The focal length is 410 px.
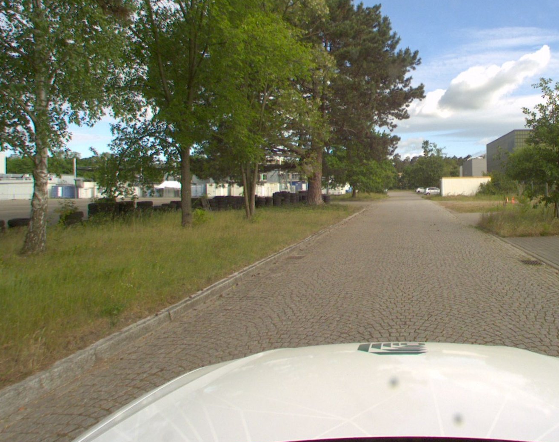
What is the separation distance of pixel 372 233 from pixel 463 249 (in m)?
4.59

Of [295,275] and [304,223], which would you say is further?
[304,223]

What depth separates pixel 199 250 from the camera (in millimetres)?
9379

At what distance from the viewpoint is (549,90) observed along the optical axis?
1274 cm

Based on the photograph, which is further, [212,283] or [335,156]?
[335,156]

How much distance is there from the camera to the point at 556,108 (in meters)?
12.8

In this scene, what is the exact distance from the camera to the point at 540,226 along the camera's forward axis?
12.0 m

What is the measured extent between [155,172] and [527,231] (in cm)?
1258

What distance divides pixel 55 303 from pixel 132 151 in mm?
11645

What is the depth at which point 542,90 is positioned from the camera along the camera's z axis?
43.7ft

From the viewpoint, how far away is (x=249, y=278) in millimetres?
8249

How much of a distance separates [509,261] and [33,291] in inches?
319

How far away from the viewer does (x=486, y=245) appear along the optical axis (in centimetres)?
1067

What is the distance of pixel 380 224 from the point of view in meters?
17.8

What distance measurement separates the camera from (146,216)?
1811 cm

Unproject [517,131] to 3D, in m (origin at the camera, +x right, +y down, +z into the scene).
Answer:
(37.19, -13.63, 57.27)

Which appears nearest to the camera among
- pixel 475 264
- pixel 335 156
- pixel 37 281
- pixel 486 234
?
pixel 37 281

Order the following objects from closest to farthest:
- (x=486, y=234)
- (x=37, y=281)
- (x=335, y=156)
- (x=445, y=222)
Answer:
(x=37, y=281) → (x=486, y=234) → (x=445, y=222) → (x=335, y=156)

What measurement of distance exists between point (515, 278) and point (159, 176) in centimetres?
1208

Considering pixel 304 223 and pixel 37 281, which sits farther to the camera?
pixel 304 223

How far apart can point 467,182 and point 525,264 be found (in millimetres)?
44068

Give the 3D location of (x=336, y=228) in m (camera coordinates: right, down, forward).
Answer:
(2.52, 0.31, 17.73)

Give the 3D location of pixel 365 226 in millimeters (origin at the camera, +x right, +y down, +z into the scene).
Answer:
(3782, 239, 17599)
